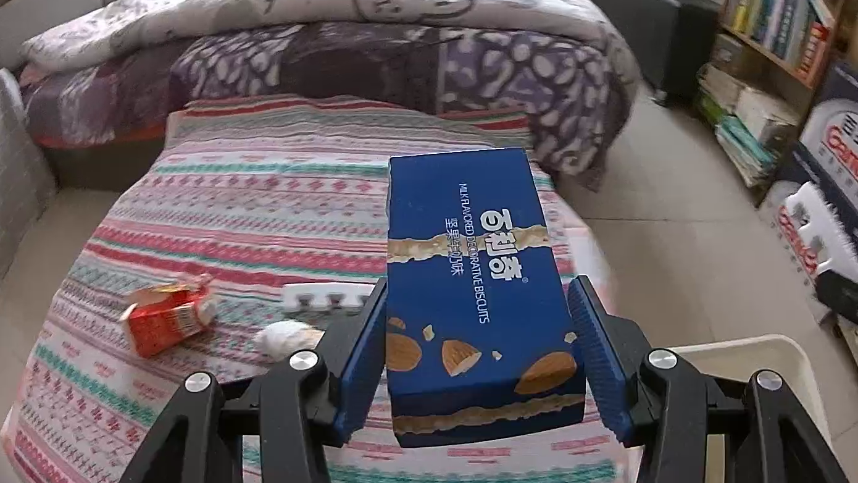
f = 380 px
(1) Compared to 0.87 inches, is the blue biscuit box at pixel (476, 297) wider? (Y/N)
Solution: Y
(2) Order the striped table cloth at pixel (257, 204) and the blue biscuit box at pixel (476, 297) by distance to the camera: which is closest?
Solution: the blue biscuit box
